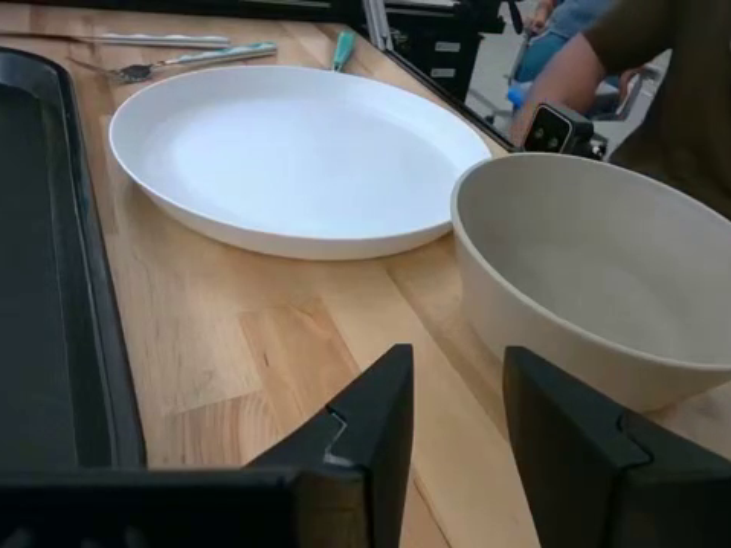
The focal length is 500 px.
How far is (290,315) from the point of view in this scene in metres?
0.26

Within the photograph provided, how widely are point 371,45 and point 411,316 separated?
0.50 m

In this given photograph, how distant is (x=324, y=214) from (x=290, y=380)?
0.14 m

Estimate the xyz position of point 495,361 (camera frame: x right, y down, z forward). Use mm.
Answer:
(68, 46, 254)

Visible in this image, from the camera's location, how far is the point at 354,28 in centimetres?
69.2

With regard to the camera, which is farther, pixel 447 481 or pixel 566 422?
pixel 447 481

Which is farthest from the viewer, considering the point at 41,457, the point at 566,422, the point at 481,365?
the point at 481,365

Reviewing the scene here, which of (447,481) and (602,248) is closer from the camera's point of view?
(447,481)

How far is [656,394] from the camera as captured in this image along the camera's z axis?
0.19 meters

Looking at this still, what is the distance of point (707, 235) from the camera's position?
265 millimetres

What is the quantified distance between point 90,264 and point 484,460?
21.2cm

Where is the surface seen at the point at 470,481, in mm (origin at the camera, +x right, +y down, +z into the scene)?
(45, 88, 204)

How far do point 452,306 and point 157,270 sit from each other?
162mm

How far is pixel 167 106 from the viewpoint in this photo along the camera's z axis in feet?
1.27

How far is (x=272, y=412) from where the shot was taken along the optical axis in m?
0.22

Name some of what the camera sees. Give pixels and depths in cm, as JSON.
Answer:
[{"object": "white plate", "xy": [296, 161], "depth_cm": 38.3}, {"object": "beige bowl", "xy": [617, 290], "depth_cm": 29.6}]

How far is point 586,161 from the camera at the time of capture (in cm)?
29.7

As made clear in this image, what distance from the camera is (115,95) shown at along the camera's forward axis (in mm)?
424
